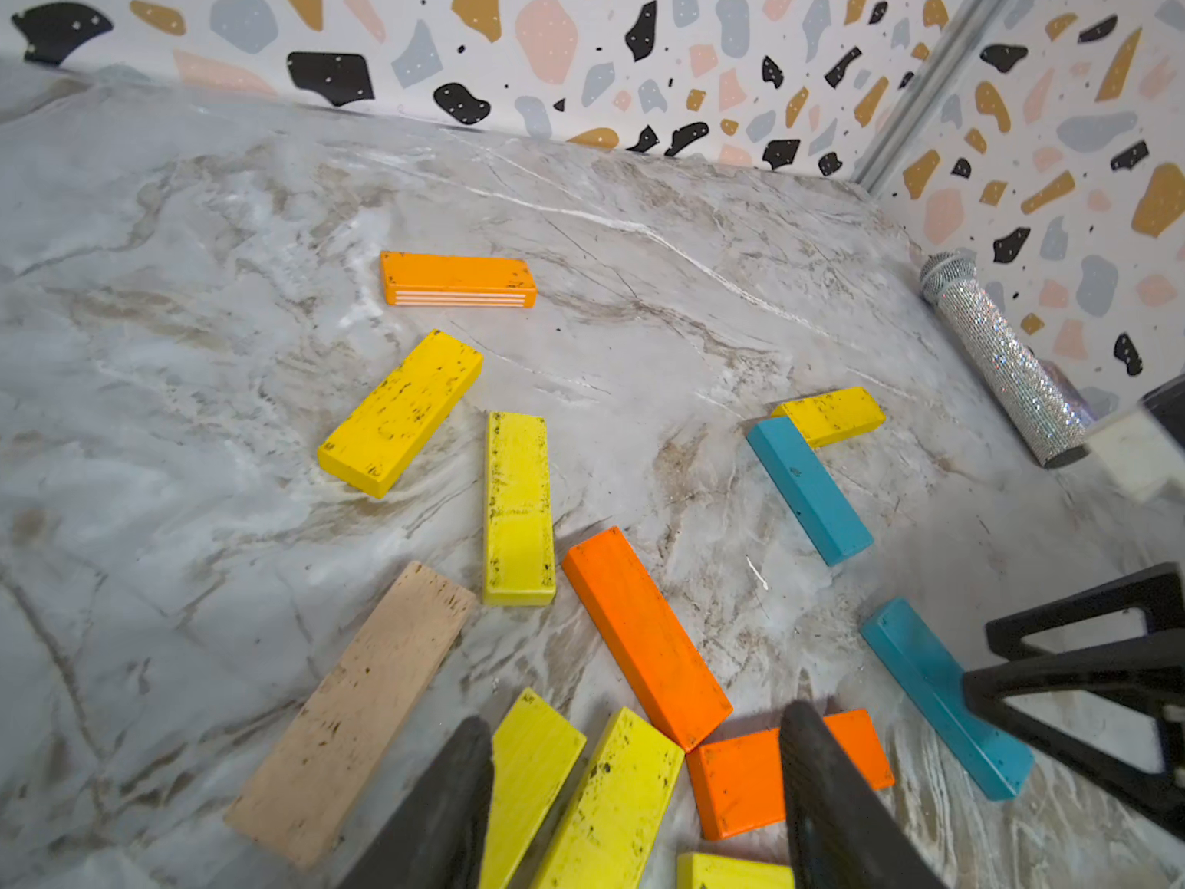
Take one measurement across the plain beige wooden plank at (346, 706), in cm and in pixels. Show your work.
Actual size ≈ 2.9 cm
Edges: (318, 688), (392, 737)
Size in the image = √((392 - 318)² + (737 - 688)²) = 89 px
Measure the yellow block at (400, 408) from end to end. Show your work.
Actual size ≈ 8.8 cm
Edges: (344, 481), (455, 339)
Size in the image = √((455 - 344)² + (481 - 339)²) = 180 px
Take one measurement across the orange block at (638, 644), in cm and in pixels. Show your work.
Actual size ≈ 3.1 cm
Edges: (616, 659), (677, 620)
Size in the image = √((677 - 616)² + (659 - 620)²) = 72 px
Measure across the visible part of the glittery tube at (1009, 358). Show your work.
Actual size ≈ 21.6 cm
Edges: (937, 254), (1079, 458)
Size in the image = √((1079 - 937)² + (458 - 254)²) = 249 px
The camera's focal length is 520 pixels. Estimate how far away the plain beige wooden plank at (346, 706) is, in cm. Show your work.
Distance = focal length × actual size / size in the image = 520 × 2.9 / 89 = 16.9 cm
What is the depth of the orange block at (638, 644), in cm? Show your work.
Distance = focal length × actual size / size in the image = 520 × 3.1 / 72 = 22.4 cm
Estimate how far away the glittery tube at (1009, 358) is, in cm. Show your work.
Distance = focal length × actual size / size in the image = 520 × 21.6 / 249 = 45.1 cm
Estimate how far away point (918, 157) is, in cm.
67.5
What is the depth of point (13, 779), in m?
0.146
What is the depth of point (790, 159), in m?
0.652
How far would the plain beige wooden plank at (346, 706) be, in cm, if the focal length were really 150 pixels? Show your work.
Distance = focal length × actual size / size in the image = 150 × 2.9 / 89 = 4.9 cm
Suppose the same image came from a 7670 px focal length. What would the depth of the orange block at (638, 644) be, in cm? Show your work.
Distance = focal length × actual size / size in the image = 7670 × 3.1 / 72 = 330.2 cm
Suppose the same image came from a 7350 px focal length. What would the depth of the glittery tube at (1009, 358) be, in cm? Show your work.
Distance = focal length × actual size / size in the image = 7350 × 21.6 / 249 = 637.6 cm
